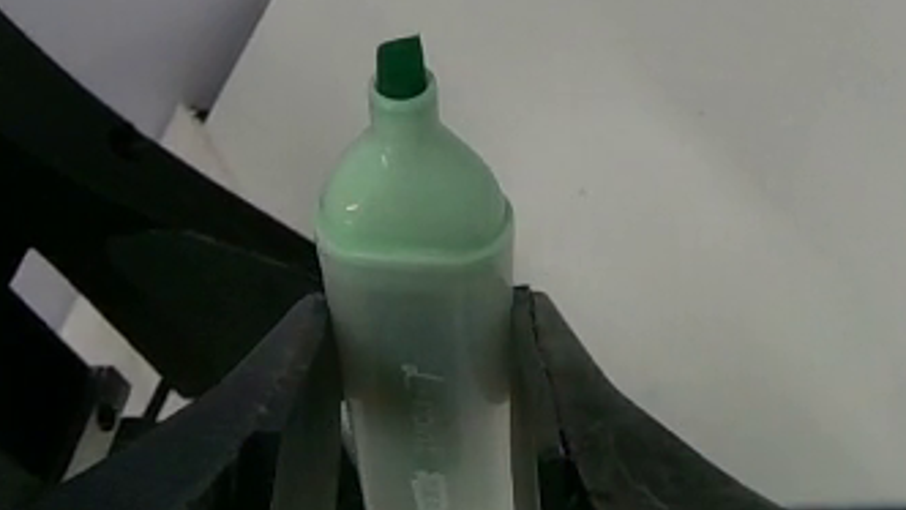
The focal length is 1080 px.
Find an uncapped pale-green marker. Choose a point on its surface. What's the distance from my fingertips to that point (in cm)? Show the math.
Where the fingertips would meet: at (428, 316), depth: about 14.9 cm
Uncapped pale-green marker: at (413, 252), depth: about 12.4 cm
Forward = object depth - fingertip depth = 12.4 - 14.9 = -2.5 cm
Right of the fingertips: about -0.1 cm
Down from the fingertips: about -1.1 cm
Total distance = sqrt(forward^2 + right^2 + down^2) = sqrt((-2.5)^2 + (-0.1)^2 + (-1.1)^2) = 2.7 cm
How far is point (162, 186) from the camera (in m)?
0.19
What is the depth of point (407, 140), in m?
0.12
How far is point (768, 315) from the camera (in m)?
0.35
